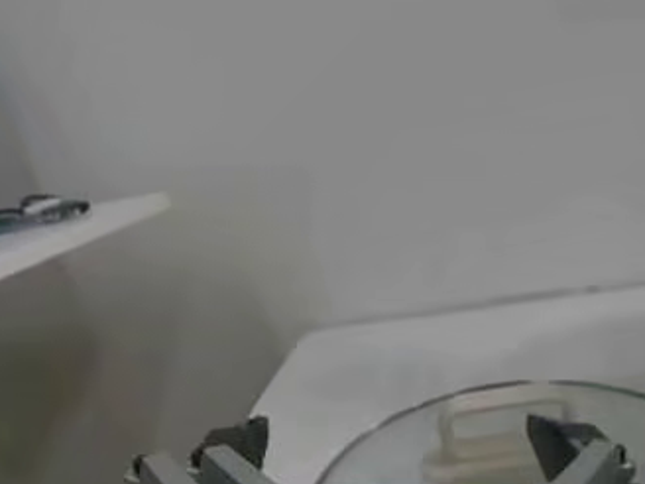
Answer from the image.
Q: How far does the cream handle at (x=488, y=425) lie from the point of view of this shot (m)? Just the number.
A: 0.412
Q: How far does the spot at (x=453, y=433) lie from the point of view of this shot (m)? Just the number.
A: 0.418
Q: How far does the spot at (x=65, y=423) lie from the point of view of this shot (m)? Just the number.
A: 0.937
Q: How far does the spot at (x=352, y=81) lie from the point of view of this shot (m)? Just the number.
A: 0.730
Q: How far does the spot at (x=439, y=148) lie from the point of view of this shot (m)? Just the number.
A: 0.725
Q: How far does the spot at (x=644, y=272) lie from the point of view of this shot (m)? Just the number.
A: 0.707
